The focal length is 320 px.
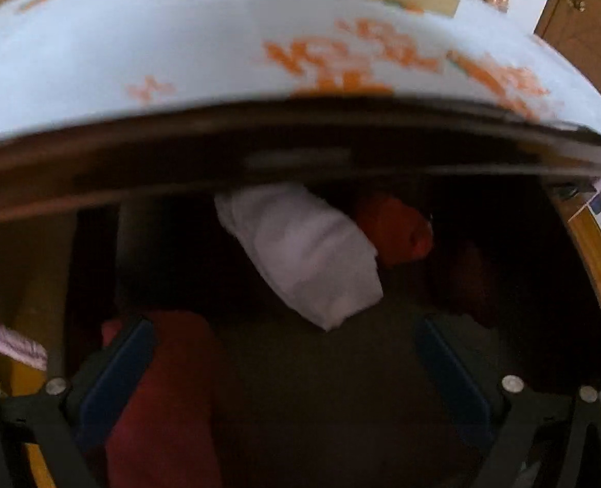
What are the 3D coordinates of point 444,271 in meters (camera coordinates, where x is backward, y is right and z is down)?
(-0.258, 0.129, 0.025)

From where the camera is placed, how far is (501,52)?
0.233 metres

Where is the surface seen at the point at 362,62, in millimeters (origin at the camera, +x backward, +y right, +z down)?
(-144, 34, -96)

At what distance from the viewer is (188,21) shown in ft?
0.504

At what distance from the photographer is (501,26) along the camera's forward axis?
1.112 ft

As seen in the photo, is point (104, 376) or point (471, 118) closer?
point (104, 376)

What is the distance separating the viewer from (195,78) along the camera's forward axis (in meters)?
0.116

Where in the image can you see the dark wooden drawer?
(542, 288)

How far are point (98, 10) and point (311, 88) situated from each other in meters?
0.228

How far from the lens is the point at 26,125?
91mm

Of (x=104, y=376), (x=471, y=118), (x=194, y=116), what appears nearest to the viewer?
(x=104, y=376)

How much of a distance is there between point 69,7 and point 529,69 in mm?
486

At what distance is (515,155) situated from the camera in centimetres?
18.1

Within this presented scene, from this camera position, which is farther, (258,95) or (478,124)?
(478,124)

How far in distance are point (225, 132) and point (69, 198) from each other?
9.3 cm

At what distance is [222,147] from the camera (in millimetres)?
127

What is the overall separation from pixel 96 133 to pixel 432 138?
16.1 cm

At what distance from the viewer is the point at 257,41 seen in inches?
5.63
